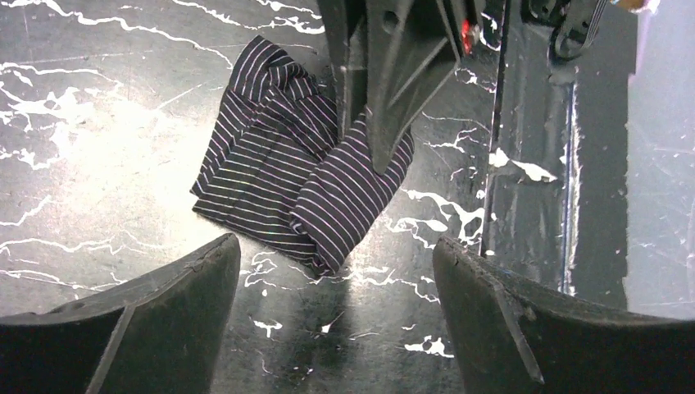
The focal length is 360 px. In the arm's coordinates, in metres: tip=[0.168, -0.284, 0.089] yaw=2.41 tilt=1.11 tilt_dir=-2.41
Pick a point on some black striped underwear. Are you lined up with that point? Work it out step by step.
Black striped underwear: pixel (290, 188)
Going straight down, the gripper lands at: (320, 249)
Gap right in the image ≈ -0.015 m
Gap up in the image ≈ 0.039 m
Image right, in the arm's axes = (cos(yaw), sin(yaw)) = (cos(2.41), sin(2.41)) = (-0.744, 0.668)
Image up, in the arm's axes = (-sin(yaw), cos(yaw)) = (-0.668, -0.744)
Move = gap right × image right + gap up × image up = -0.015 × (-0.744, 0.668) + 0.039 × (-0.668, -0.744) = (-0.015, -0.039) m
New position = tip + move = (0.168, -0.284) + (-0.015, -0.039) = (0.153, -0.323) m
Distance to move = √((-0.015)² + (-0.039)²) = 0.042 m
Lined up (within 0.02 m)? 0.042 ≥ 0.02, so no
